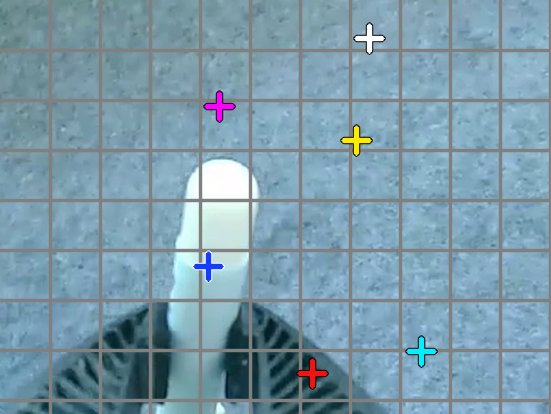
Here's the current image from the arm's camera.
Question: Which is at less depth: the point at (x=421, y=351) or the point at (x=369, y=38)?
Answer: point at (x=421, y=351)

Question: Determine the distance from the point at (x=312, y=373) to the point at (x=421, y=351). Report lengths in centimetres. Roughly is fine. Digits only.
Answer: 16

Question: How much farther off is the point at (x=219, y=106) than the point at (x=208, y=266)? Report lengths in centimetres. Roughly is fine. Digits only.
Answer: 20

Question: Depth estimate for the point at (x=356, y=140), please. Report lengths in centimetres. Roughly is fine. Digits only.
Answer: 30

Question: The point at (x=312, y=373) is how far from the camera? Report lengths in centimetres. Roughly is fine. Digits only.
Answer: 11

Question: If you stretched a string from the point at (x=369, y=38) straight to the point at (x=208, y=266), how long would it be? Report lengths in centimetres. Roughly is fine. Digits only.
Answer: 24

